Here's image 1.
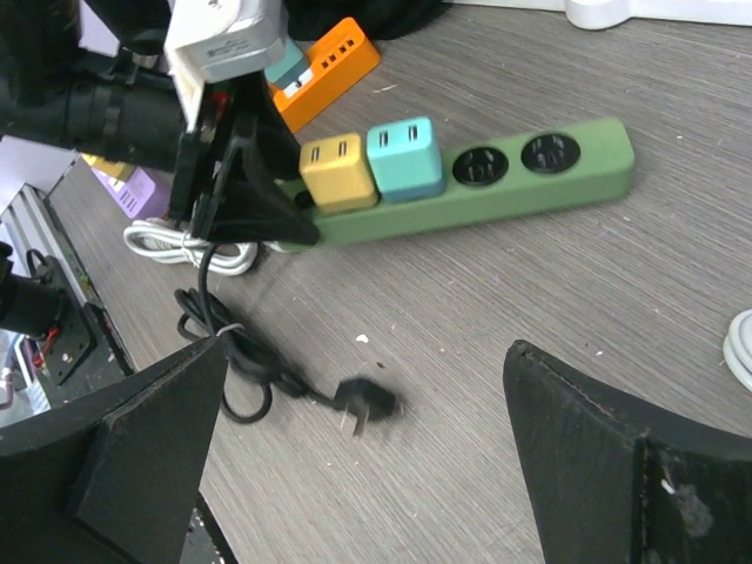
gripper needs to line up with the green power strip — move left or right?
Right
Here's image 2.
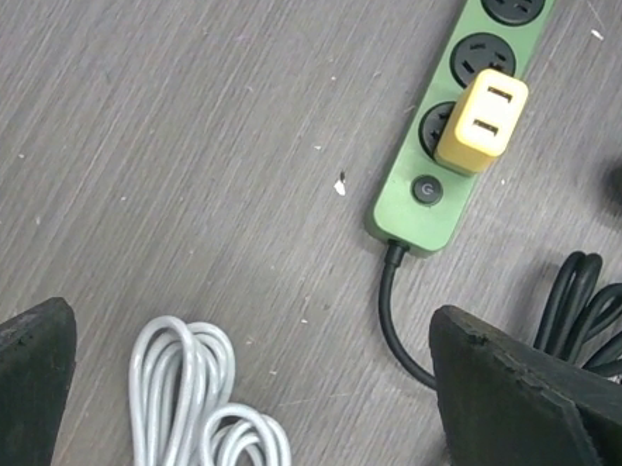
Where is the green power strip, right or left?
Right
